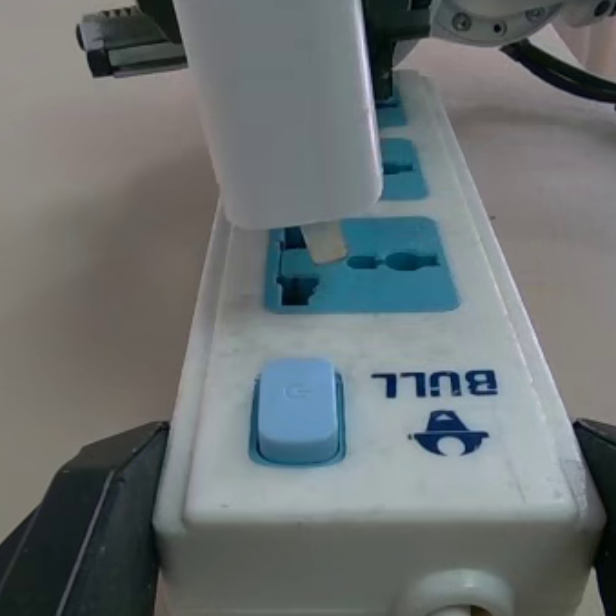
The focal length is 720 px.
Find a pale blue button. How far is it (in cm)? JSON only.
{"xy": [298, 411], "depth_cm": 9.8}
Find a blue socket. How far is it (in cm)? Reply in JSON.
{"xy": [364, 266], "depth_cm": 13.8}
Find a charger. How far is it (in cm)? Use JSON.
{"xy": [280, 79], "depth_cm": 8.9}
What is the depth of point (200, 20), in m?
0.08
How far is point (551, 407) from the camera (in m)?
0.10
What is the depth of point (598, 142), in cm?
26.5
